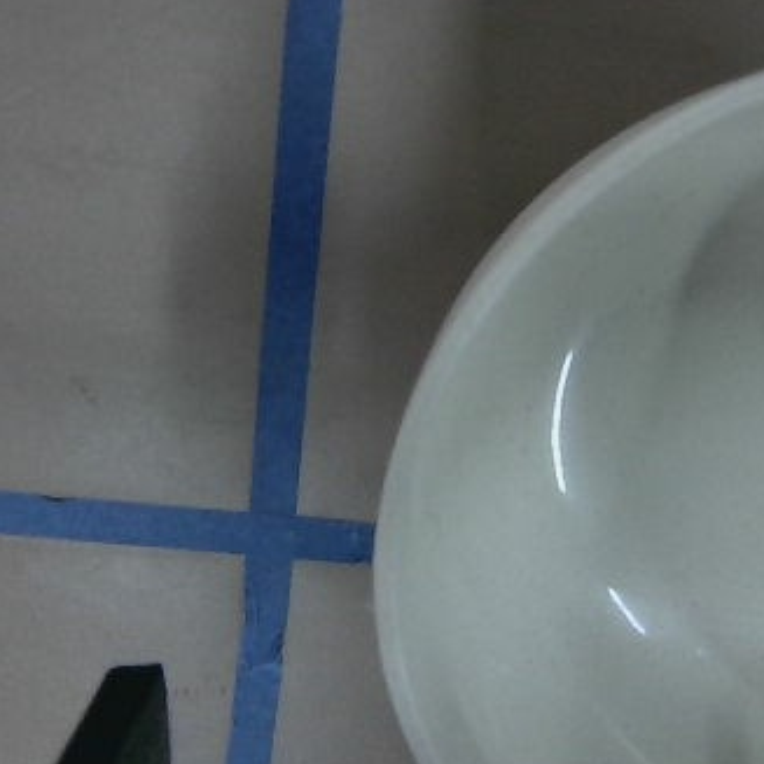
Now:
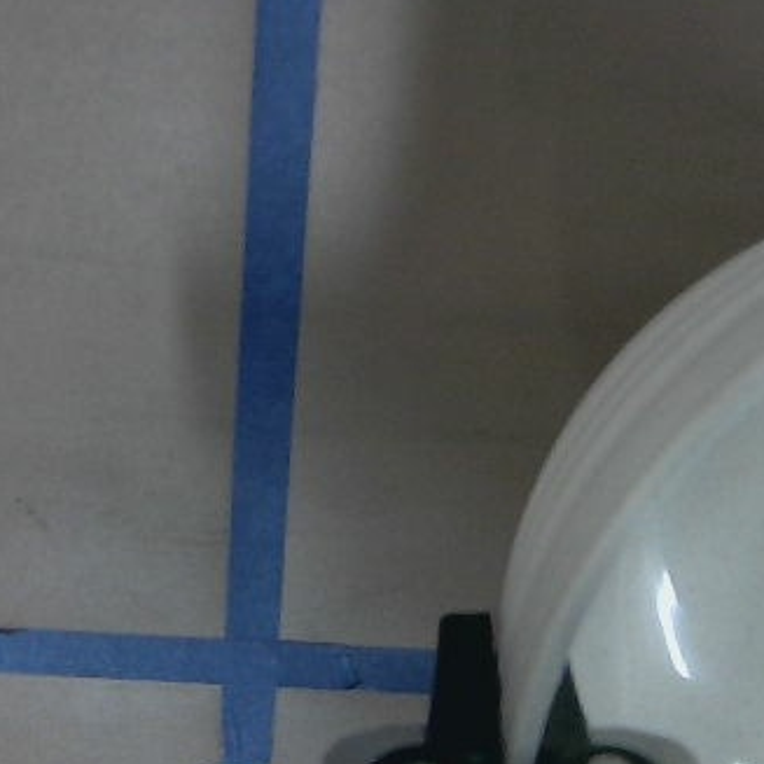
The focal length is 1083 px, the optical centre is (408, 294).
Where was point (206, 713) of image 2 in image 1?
[230, 581]
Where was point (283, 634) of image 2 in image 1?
[300, 509]
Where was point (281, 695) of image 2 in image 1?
[297, 565]
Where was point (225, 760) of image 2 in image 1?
[245, 626]
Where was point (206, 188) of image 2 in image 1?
[245, 105]
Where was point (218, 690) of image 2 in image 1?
[241, 559]
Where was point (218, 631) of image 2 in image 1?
[243, 505]
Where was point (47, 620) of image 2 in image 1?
[94, 490]
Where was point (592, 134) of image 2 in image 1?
[573, 66]
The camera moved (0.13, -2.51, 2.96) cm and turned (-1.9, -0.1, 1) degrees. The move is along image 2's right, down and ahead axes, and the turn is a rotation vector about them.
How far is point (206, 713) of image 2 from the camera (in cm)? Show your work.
Match in image 1: (230, 581)
Lens distortion: small
Corrected for the turn = (230, 581) rotated by (1.9, 0.1, -1) degrees = (238, 546)
Disparity in y = 546 - 713 = -167 px
Pixels from centre = 546 - 294 = 252 px
Depth = (focal length × move down - pixels from centre × move ahead) / disparity = (1083 × (-2.51) - 252 × 2.96) / (-167) = (-2718.33 - 745.92) / (-167) = -3464.25 / (-167) = 20.7 cm
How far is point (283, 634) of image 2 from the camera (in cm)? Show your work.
Match in image 1: (300, 509)
Lens distortion: small
Corrected for the turn = (300, 509) rotated by (1.9, 0.1, -1) degrees = (306, 474)
Disparity in y = 474 - 634 = -160 px
Pixels from centre = 474 - 294 = 180 px
Depth = (focal length × move down - pixels from centre × move ahead) / disparity = (1083 × (-2.51) - 180 × 2.96) / (-160) = (-2718.33 - 532.8) / (-160) = -3251.13 / (-160) = 20.3 cm
